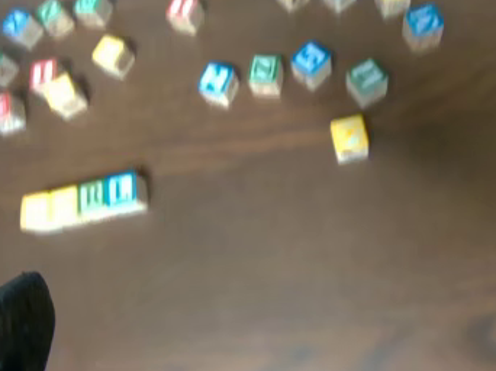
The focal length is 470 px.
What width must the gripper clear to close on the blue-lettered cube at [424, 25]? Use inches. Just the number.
1.5

